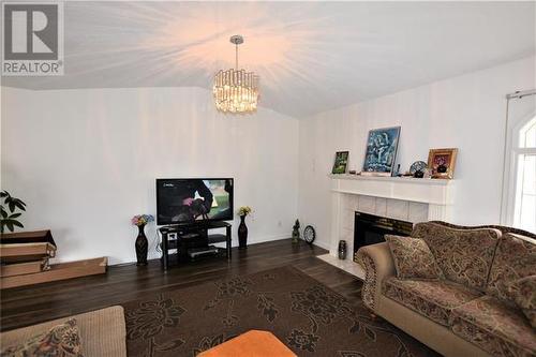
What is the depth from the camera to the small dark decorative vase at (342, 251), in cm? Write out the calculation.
Opposite edges: (342, 239), (342, 260)
Actual size across the line of sight ≈ 33.2 cm
Apparent size = 260 - 239 = 21 px
Focal length ≈ 260 px
Distance = focal length × actual size / apparent size = 260 × 33.2 / 21 = 411.0 cm
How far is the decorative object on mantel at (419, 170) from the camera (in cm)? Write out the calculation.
Opposite edges: (409, 169), (426, 169)
Actual size across the line of sight ≈ 21.0 cm
Apparent size = 426 - 409 = 17 px
Distance = focal length × actual size / apparent size = 260 × 21.0 / 17 = 321.2 cm
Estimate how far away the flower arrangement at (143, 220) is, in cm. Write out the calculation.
Opposite edges: (131, 221), (154, 218)
Actual size across the line of sight ≈ 35.4 cm
Apparent size = √((154 - 131)² + (221 - 218)²) = 23 px
Distance = focal length × actual size / apparent size = 260 × 35.4 / 23 = 400.2 cm
